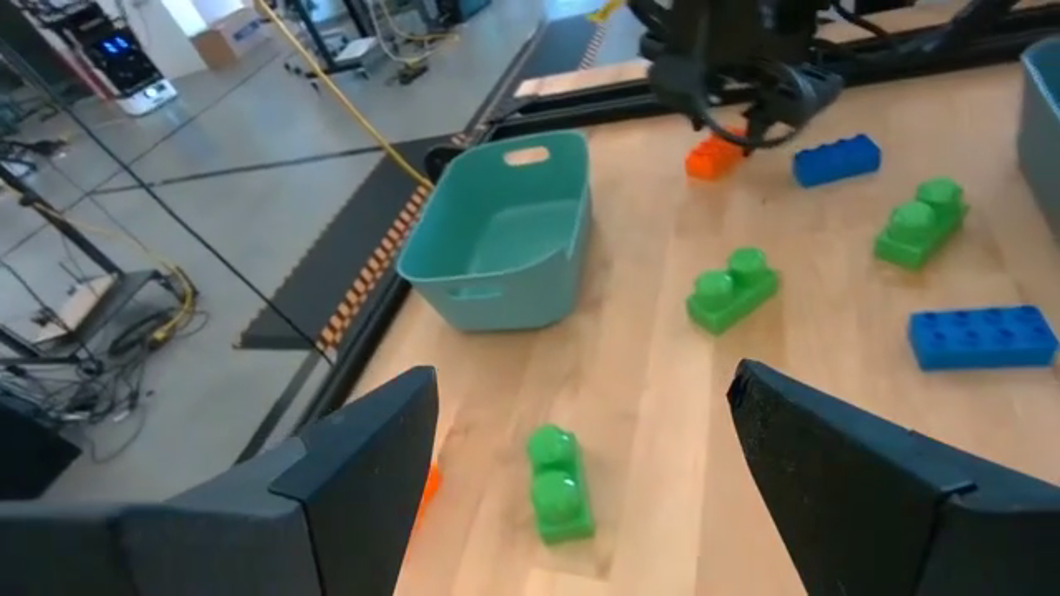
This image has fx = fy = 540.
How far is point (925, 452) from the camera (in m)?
0.07
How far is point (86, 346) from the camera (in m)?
2.39
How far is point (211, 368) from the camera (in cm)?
212.2
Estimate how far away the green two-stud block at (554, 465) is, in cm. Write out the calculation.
True size ≈ 6.7 cm
Edge pixels: (547, 425), (568, 539)
Apparent size = √((568 - 547)² + (539 - 425)²) = 116 px
Depth = focal length × true size / apparent size = 540 × 6.7 / 116 = 31.2 cm
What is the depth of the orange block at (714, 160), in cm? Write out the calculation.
True size ≈ 4.0 cm
Edge pixels: (698, 144), (726, 172)
Apparent size = √((726 - 698)² + (172 - 144)²) = 40 px
Depth = focal length × true size / apparent size = 540 × 4.0 / 40 = 54.0 cm
